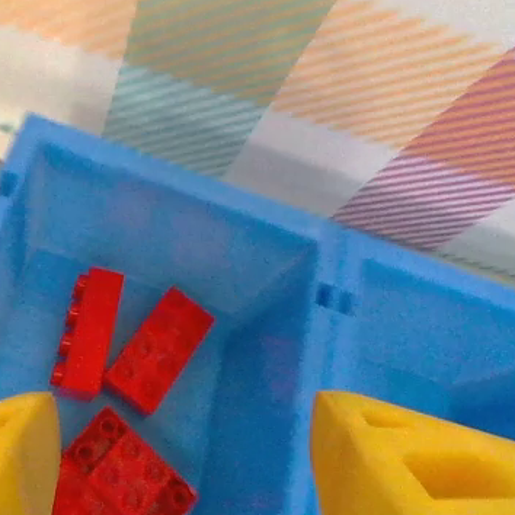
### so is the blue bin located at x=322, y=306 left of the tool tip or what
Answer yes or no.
No.

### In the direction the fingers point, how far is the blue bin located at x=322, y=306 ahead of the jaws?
0.136 meters.

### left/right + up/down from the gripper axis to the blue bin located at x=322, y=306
Right by 0.061 meters, down by 0.075 meters.

